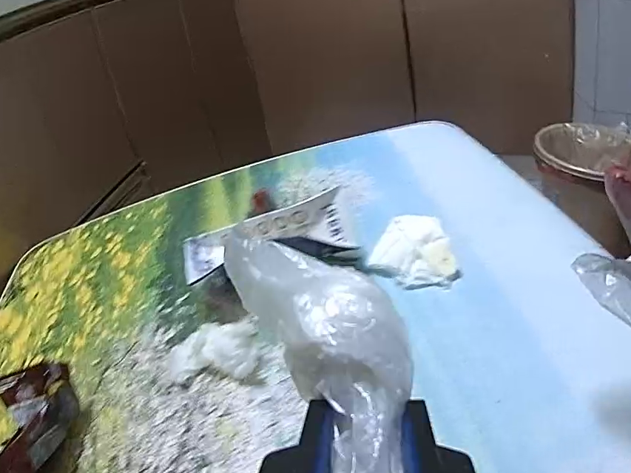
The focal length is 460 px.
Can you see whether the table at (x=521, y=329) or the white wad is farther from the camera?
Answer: white wad
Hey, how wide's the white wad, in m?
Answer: 0.062
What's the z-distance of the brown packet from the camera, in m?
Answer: 0.212
